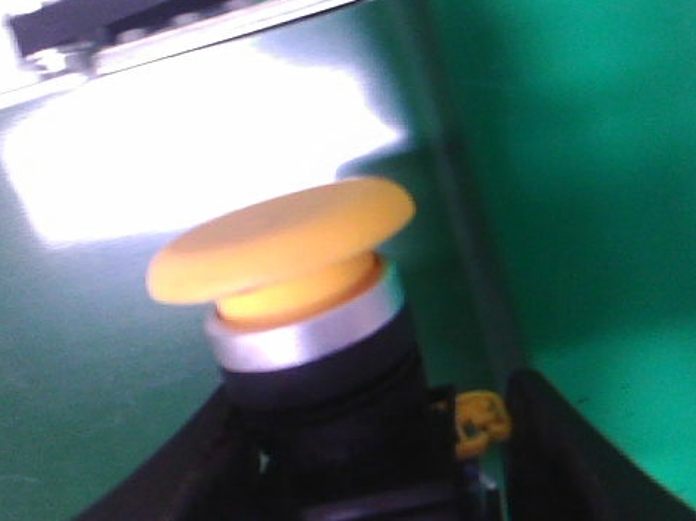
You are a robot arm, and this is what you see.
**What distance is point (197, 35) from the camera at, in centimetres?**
I'd say 17.1 centimetres.

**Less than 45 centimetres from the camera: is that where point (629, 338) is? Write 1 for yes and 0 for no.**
1

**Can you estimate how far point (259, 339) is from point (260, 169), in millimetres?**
approx 86 millimetres

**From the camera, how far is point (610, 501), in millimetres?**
Estimated at 73 millimetres.

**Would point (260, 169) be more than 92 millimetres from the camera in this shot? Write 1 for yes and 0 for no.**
1

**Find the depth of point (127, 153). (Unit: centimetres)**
It's about 17.9 centimetres away.

